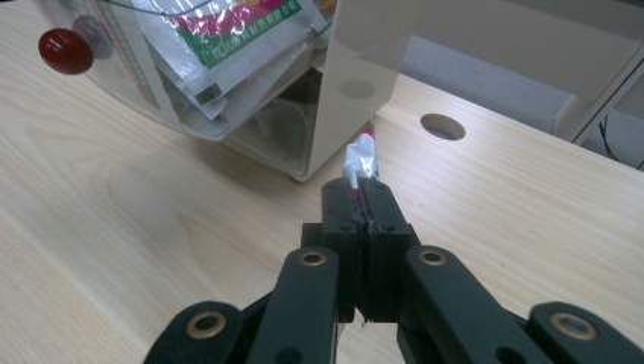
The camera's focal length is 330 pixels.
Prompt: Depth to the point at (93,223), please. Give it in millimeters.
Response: 211

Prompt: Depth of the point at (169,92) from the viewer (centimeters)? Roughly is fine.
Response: 13

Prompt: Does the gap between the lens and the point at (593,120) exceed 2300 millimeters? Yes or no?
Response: no

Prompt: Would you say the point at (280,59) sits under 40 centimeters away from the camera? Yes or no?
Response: yes

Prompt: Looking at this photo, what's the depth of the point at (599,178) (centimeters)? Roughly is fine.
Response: 33

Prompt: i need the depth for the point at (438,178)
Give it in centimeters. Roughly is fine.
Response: 29

